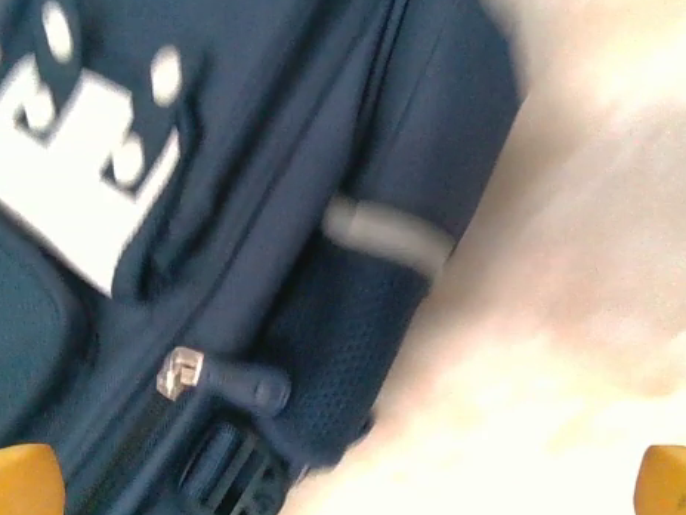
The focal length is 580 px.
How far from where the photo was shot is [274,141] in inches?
7.77

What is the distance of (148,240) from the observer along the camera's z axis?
195mm

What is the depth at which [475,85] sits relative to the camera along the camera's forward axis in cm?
19.1

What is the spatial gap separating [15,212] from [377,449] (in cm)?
16.7

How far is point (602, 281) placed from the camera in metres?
0.215

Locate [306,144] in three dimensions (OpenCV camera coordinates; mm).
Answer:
(-12, -36, 187)

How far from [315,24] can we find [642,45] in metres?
0.136

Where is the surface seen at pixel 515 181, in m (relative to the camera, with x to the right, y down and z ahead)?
(0.070, -0.031, 0.236)

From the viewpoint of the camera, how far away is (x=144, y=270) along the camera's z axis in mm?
195

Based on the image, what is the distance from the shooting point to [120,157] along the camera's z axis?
0.211 meters

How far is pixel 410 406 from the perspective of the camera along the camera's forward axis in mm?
225

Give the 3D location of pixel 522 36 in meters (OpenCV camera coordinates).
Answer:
(0.078, -0.097, 0.252)

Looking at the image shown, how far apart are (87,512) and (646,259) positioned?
213 millimetres

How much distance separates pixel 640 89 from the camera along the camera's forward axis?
23.0 centimetres

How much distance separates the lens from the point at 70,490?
187 millimetres

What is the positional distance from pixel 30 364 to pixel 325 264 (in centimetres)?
10.4

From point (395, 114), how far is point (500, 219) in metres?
0.072

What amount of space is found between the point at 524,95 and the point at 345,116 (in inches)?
3.82
